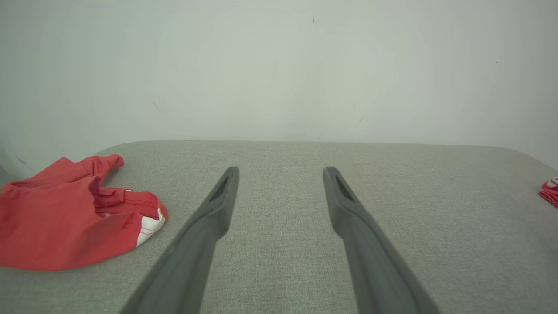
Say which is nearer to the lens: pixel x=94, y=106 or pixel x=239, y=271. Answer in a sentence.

It's pixel x=239, y=271.

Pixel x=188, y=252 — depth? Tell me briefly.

Maybe 6.5 centimeters.

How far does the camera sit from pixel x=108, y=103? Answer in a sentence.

I'd say 54.0 centimeters.

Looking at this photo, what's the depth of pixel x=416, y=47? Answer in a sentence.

It's 53.7 centimeters away.

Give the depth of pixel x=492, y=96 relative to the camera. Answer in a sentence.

It's roughly 62.3 centimeters from the lens.

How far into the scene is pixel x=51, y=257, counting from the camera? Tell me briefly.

Approximately 18.3 centimeters.

